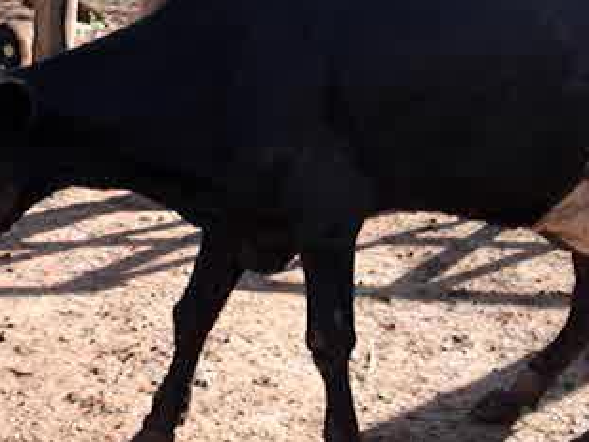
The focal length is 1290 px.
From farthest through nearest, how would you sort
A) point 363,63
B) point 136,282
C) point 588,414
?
1. point 136,282
2. point 588,414
3. point 363,63

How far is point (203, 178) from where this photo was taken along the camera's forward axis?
14.3 feet

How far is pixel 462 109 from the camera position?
440 centimetres

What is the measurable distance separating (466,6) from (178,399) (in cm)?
176

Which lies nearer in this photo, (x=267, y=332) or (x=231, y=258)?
(x=231, y=258)

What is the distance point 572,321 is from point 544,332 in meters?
0.93

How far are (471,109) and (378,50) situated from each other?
15.1 inches

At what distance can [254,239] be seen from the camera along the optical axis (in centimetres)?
448

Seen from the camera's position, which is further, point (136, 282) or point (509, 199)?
point (136, 282)

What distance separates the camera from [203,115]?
4.33 m

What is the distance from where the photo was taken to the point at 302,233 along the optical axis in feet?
14.1

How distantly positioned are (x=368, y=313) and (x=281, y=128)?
7.61ft

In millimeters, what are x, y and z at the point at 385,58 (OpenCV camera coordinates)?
(304, -543, 4311)

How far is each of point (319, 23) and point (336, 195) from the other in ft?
1.91

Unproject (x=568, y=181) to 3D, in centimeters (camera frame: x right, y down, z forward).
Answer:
(97, -14, 463)

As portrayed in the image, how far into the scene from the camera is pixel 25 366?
5431mm

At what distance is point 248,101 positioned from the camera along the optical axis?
4.26 metres

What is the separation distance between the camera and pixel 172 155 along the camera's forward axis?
4.35m

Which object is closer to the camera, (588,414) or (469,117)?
(469,117)

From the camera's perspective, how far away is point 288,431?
197 inches

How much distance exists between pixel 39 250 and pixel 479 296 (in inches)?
92.8

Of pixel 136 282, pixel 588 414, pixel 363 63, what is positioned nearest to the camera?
pixel 363 63

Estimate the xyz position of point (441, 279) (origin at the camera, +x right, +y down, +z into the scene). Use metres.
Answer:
(0.78, 0.31, 6.93)
